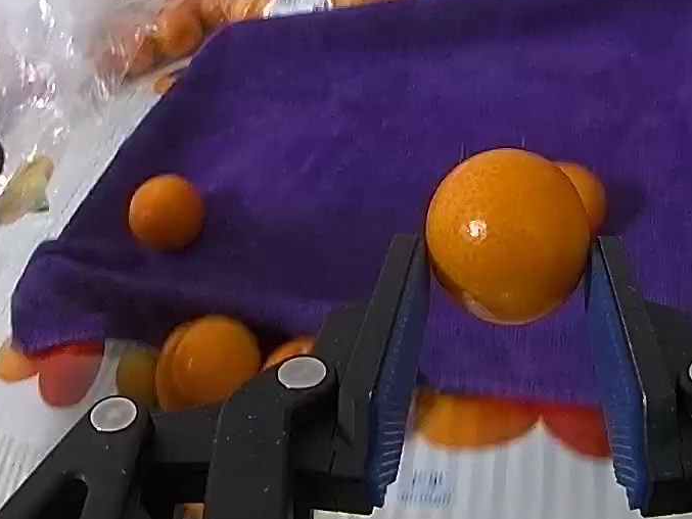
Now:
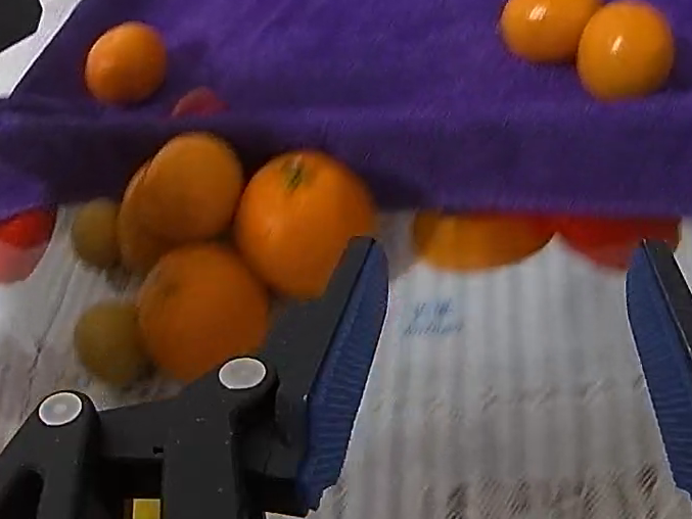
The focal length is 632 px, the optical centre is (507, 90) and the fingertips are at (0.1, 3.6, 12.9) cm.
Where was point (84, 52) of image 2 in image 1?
[127, 197]
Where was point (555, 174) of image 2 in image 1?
[544, 363]
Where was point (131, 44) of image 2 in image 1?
[168, 195]
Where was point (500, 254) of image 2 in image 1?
[489, 436]
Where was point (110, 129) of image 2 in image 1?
[151, 277]
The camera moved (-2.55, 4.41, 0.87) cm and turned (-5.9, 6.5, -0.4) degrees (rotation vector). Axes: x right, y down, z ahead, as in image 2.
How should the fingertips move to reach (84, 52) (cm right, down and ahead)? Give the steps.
Same point in image 1: (127, 197)
Lens distortion: too large to triangulate
Depth ≈ 26.0 cm
Right of the camera ≈ -20.8 cm
Down from the camera ≈ -1.9 cm
Offset = (right, down, depth) − fingertips = (-20.8, -1.9, 26.0) − (0.1, 3.6, 12.9) = (-20.9, -5.5, 13.1) cm
Between the fingers? no
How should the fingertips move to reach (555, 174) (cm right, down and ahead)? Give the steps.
Same point in image 1: (544, 363)
Lens distortion: too large to triangulate
Depth ≈ 18.2 cm
Right of the camera = (x − centre x) × depth / focal length = (555 − 507) × 18.2 / 632 = 1.4 cm
Down from the camera = (y − centre y) × depth / focal length = (174 − 90) × 18.2 / 632 = 2.4 cm
Offset = (right, down, depth) − fingertips = (1.4, 2.4, 18.2) − (0.1, 3.6, 12.9) = (1.3, -1.2, 5.3) cm
Between the fingers? no
